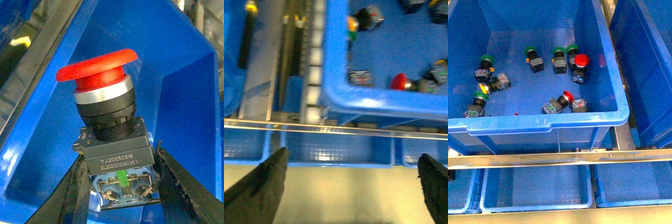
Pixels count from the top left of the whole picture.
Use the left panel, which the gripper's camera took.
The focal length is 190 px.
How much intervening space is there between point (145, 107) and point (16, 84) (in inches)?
13.05

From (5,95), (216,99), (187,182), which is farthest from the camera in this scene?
(216,99)

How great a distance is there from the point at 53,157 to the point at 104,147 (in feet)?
0.882

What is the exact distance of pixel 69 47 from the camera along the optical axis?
22.3 cm

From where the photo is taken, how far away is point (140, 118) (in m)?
0.099

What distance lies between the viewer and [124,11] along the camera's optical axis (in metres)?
0.447

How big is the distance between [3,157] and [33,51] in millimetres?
275

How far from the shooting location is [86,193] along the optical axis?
0.078 meters

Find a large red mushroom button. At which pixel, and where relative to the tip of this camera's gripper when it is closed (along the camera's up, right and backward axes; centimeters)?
(97, 70), offset (4.1, -1.1, 2.4)

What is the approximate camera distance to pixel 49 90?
0.194 meters

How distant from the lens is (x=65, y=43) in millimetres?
222

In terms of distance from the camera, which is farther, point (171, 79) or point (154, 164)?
point (171, 79)

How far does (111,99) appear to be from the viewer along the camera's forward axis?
0.080 metres

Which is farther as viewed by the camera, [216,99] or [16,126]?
[216,99]

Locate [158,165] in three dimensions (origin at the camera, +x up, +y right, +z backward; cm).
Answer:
(-2.5, 2.2, -8.8)

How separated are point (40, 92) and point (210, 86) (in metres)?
0.412

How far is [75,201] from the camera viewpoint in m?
0.067

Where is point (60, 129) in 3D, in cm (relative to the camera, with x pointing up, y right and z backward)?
(-3.3, -9.8, -35.0)
